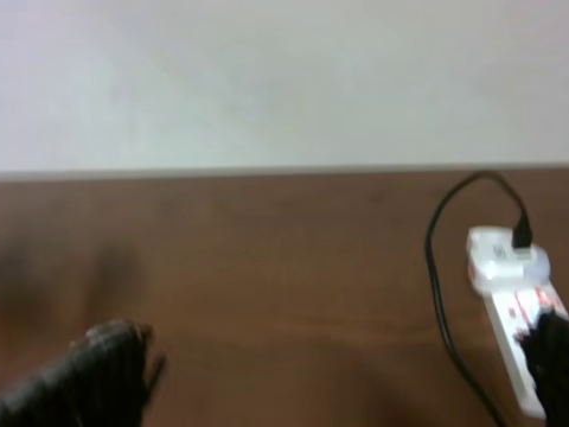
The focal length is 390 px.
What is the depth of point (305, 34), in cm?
54.6
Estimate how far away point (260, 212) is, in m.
0.560
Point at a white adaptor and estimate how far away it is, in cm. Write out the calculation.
Location: (509, 272)
Edge pixels: (493, 328), (560, 302)
Apparent size = √((560 − 493)² + (328 − 302)²) = 72 px
Physical size ≈ 7.0 cm
Depth = focal length × physical size ÷ apparent size = 390 × 7.0 ÷ 72 = 37.9 cm
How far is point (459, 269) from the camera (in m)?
0.431
